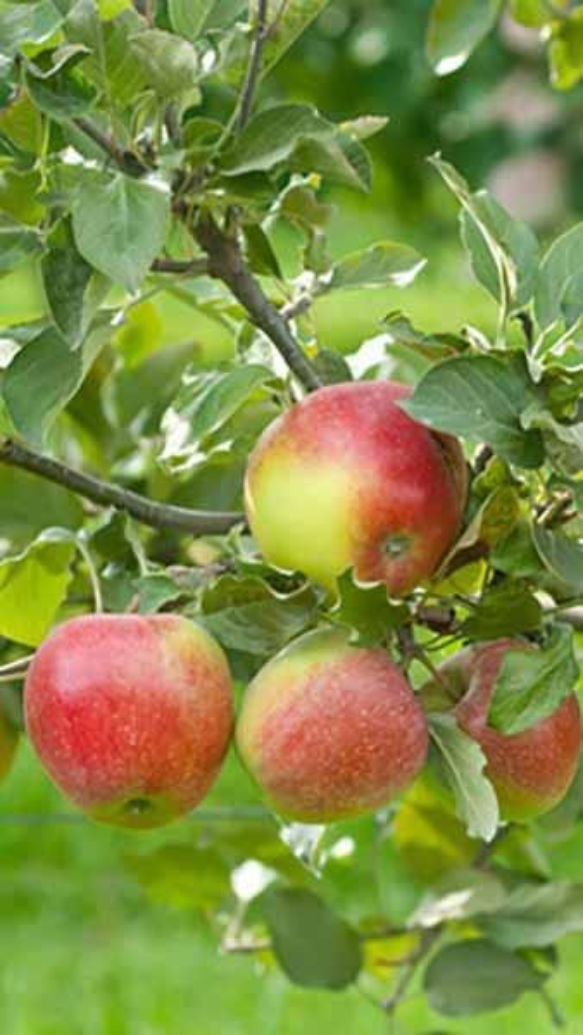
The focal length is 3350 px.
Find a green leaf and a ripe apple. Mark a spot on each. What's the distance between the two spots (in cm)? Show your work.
Green leaf: pixel (494, 242), depth ≈ 118.0 cm
Ripe apple: pixel (356, 489), depth ≈ 114.9 cm
Offset in the image plane ≈ 10.0 cm
Depth offset = 118.0 - 114.9 = 3.1 cm
Straight-line distance = √(offset in the image plane² + depth offset²) = √(10.0² + 3.1²) = 10.5 cm
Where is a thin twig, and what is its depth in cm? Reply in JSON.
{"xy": [252, 297], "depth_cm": 118.9}
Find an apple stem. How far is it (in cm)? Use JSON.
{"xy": [92, 575], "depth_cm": 124.1}
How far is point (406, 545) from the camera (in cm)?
115.1
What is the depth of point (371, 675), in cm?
115.7
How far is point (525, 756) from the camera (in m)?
1.181
